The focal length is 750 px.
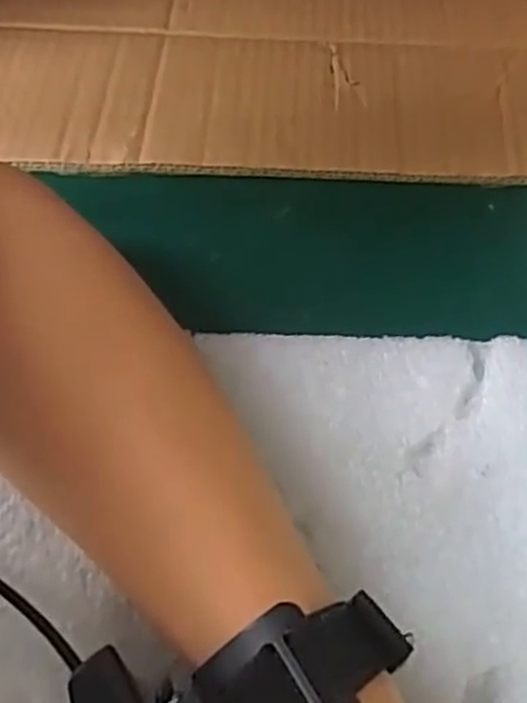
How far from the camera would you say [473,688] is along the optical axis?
248mm

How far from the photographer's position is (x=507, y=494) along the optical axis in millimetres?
273

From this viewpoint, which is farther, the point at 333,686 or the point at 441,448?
the point at 441,448

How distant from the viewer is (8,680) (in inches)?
10.16

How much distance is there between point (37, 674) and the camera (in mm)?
258

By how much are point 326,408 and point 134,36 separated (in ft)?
0.84

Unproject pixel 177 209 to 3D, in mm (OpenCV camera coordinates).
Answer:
(-41, -69, 363)

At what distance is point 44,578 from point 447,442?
14.8cm

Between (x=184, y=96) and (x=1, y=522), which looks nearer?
(x=1, y=522)

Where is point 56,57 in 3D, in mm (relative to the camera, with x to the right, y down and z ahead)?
(-112, -161, 408)

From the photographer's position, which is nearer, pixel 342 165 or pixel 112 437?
pixel 112 437

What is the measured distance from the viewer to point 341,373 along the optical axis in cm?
30.2

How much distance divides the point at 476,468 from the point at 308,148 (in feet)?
0.59

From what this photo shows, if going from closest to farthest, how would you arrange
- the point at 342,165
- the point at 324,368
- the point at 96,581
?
the point at 96,581, the point at 324,368, the point at 342,165

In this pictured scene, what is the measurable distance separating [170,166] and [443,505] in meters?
0.21

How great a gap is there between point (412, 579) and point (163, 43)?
31.2 centimetres

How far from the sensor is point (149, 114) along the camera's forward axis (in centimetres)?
37.9

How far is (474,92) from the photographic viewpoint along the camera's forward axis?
0.39 m

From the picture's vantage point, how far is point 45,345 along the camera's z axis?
0.24m

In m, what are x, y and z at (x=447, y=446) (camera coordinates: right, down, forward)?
(0.071, 0.035, 0.285)

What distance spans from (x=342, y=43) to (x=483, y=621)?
311 mm

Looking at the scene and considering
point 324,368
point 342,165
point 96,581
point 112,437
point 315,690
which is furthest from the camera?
point 342,165

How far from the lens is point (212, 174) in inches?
14.56
